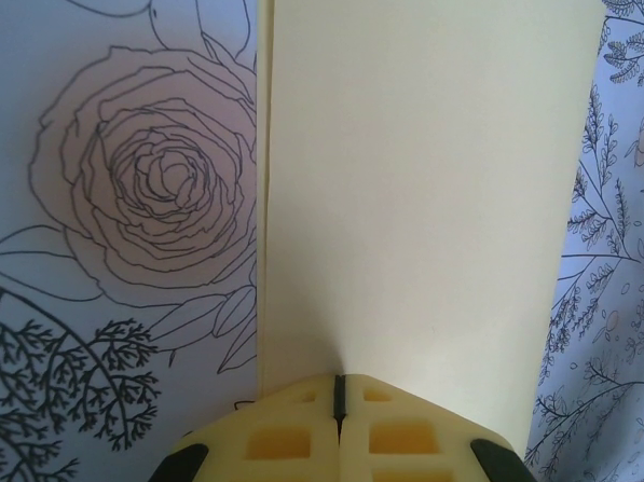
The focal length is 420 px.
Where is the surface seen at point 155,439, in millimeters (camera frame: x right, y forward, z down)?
(-30, 75, 35)

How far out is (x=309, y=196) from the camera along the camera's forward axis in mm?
81

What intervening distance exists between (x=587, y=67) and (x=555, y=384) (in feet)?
0.350

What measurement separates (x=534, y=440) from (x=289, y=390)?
0.116 m

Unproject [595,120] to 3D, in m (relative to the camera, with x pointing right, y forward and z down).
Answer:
(0.086, 0.129, -0.038)

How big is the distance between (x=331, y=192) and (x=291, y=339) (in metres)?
0.031

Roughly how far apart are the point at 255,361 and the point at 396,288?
3.6 centimetres

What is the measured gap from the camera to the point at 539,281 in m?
0.132

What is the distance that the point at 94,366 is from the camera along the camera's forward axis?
0.067 meters

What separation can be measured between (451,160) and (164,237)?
0.066 meters

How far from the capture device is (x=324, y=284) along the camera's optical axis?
87 millimetres

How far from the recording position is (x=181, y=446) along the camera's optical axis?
0.064m

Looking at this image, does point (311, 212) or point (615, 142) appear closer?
point (311, 212)

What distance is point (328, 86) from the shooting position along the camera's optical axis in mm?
79

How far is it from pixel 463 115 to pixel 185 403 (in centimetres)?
8.5

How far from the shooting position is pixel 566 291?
0.140 meters

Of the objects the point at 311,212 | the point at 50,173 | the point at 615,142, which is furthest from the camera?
the point at 615,142

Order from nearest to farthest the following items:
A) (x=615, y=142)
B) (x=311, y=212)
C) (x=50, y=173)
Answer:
1. (x=50, y=173)
2. (x=311, y=212)
3. (x=615, y=142)

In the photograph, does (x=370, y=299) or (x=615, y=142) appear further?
(x=615, y=142)

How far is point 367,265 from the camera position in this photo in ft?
0.300

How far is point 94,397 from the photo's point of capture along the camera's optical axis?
0.068 metres

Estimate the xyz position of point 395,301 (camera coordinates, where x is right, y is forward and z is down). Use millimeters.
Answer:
(17, 98, 14)

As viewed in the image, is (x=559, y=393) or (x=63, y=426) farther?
(x=559, y=393)
